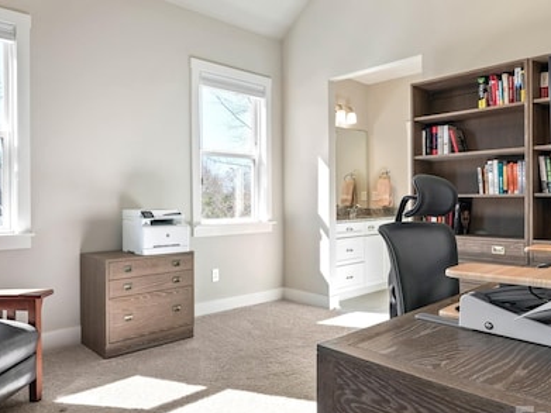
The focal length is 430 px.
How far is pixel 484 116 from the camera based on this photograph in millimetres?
3487

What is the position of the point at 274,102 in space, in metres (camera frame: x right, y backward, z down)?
(-0.04, -4.67, -1.14)

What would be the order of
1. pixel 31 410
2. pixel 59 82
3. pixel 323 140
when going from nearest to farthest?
pixel 31 410 → pixel 59 82 → pixel 323 140

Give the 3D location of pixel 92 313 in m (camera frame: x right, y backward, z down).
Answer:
(-1.33, -2.98, 0.78)

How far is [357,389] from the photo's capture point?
96 cm

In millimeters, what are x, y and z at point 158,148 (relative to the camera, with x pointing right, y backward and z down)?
(-1039, -3645, -510)

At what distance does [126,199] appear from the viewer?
11.2 ft

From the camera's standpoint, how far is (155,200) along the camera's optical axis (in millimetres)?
3633

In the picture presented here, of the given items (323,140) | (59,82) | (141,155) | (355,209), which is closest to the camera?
(59,82)

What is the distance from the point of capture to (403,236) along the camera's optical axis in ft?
5.93

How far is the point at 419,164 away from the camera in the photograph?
3.68m

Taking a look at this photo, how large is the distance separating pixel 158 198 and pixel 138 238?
62 centimetres

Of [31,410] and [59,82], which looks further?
[59,82]

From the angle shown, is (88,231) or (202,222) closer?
(88,231)

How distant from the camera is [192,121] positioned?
12.8 feet

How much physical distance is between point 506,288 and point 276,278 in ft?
11.7

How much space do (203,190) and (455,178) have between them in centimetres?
216

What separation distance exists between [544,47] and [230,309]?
3258 mm

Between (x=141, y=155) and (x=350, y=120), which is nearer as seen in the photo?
(x=141, y=155)

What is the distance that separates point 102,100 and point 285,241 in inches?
97.3

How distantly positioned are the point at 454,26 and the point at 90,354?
3741 mm

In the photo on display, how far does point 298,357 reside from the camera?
3.07 meters

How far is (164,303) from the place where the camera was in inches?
125
